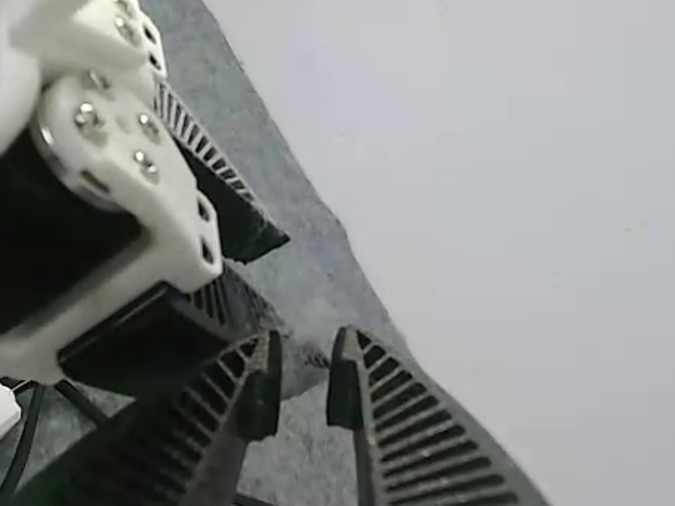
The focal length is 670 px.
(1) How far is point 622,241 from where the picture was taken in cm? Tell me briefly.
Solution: Roughly 45.3 cm.
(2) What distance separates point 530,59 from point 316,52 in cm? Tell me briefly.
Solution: 19.3 cm
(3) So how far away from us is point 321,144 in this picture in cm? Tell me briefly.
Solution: 58.0 cm, roughly.
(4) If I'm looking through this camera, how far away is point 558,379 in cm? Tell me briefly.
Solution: Around 47.5 cm.
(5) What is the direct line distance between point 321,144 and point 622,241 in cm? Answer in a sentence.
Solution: They're about 25.4 cm apart.
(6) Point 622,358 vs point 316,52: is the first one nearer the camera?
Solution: yes
